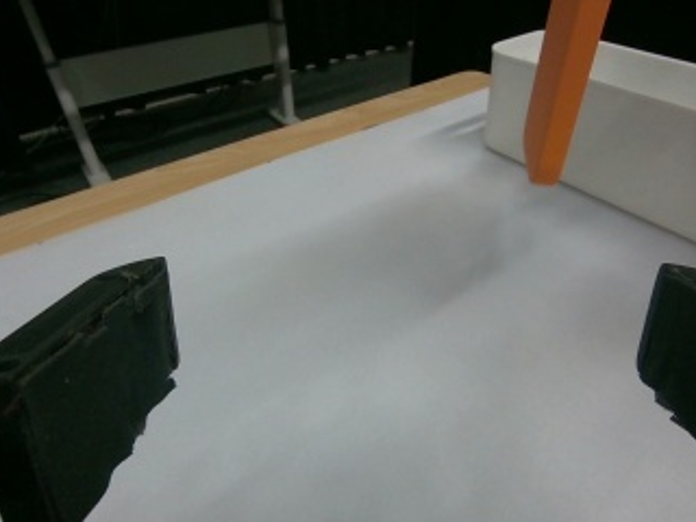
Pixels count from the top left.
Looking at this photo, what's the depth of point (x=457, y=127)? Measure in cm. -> approximately 50.4 cm
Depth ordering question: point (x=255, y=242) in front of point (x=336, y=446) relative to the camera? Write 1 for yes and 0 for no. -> 0
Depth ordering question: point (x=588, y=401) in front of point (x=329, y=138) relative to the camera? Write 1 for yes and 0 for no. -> 1
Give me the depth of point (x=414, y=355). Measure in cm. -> approximately 27.4 cm
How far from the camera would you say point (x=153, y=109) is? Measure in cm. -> approximately 208.2 cm
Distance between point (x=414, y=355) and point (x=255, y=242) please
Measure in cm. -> approximately 15.3 cm
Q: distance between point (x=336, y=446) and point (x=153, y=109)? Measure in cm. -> approximately 216.6 cm
